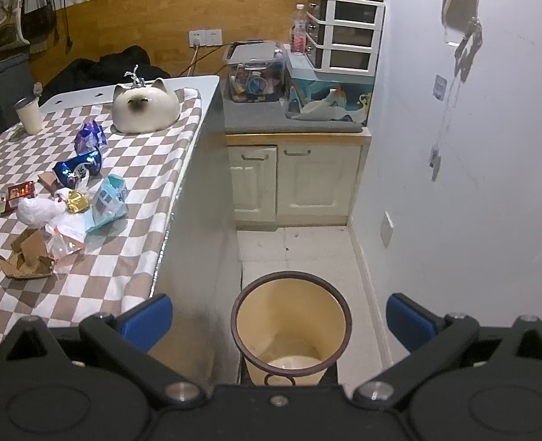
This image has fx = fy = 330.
[request] If I'm looking through this camera, how far away is the low cabinet at (297, 177)? (in cm)
[reply] 139.2 centimeters
[request] Which one is closer up, the white wall at (497, 151) or the yellow trash bin at (290, 321)?
[reply] the white wall
[request] Need depth of the spot at (426, 6) from the camera. (in cm)
[reply] 67.3 centimeters
[request] From the camera, how far is the spot at (341, 137)? (in cm)
[reply] 125.3 centimeters
[request] distance camera the spot at (38, 212)
(in cm)
[reply] 45.0 centimeters
[request] Let me know the depth of the spot at (387, 78). (in cm)
[reply] 102.1 centimeters
